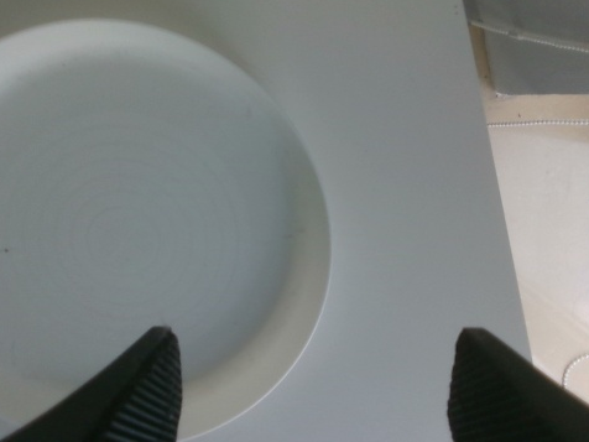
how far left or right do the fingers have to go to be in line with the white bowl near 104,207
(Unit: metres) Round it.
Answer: Left 0.09 metres
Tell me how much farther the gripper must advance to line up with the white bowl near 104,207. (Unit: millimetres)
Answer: 136 millimetres
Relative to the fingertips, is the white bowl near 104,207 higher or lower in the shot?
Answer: Higher
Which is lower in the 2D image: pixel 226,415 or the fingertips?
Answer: Pixel 226,415
